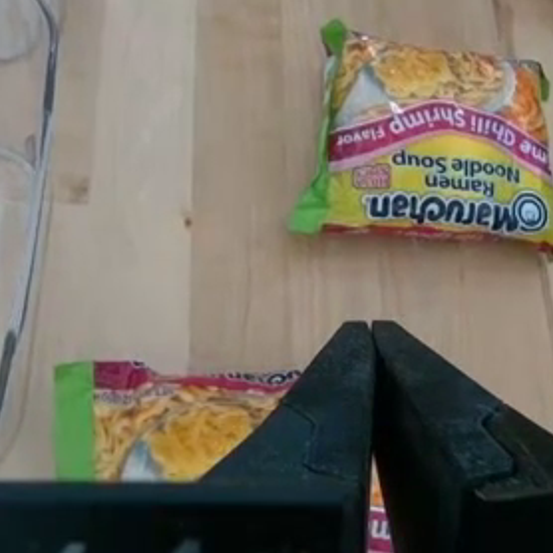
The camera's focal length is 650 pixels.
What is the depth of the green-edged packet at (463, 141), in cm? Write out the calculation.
True span ≈ 11.9 cm
Edges: (321, 128), (547, 149)
Span in the image = √((547 - 321)² + (149 - 128)²) = 227 px
Depth = focal length · true span / span in the image = 650 · 11.9 / 227 = 34.1 cm
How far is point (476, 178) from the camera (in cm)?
31.5
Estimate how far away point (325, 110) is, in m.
0.33
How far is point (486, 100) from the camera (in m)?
0.33
